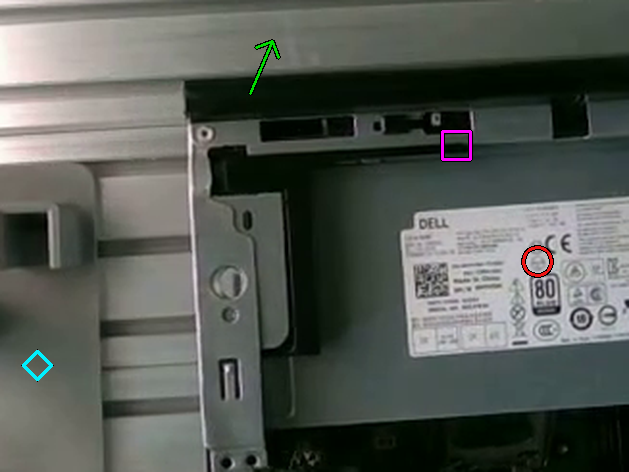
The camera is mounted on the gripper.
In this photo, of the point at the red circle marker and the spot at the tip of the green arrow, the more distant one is the spot at the tip of the green arrow.
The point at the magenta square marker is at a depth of 8.8 in.
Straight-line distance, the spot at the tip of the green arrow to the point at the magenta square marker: 7.3 in.
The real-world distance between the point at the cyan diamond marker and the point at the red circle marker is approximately 9.7 in.
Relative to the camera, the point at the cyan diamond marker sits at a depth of 14.4 in.
